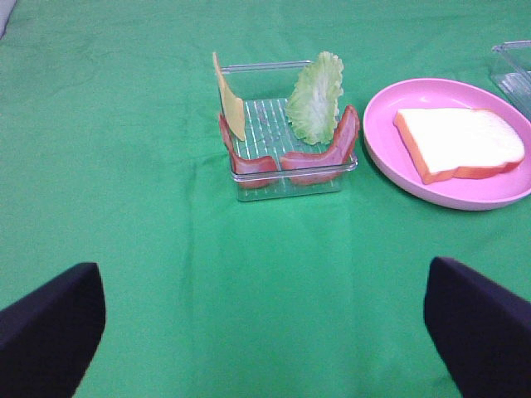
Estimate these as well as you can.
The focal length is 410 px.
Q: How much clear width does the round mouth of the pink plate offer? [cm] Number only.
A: 20
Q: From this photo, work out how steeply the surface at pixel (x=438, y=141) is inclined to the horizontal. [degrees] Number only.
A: 0
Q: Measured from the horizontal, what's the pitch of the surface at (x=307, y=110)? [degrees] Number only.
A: 68
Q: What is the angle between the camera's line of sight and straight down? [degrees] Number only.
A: 37
